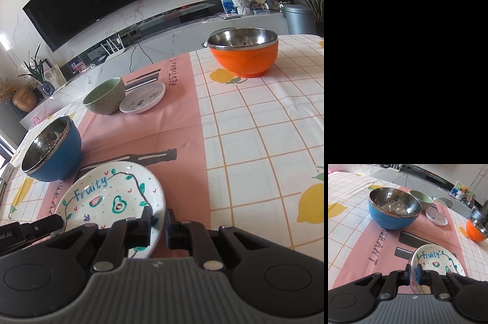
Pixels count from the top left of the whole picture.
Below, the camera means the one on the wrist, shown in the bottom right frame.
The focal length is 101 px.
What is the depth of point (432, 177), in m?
1.43
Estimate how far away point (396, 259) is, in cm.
19.1
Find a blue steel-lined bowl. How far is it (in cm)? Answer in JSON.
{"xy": [393, 215], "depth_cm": 17.2}
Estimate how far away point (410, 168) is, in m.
1.32
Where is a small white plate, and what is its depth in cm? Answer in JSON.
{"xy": [436, 217], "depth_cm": 38.1}
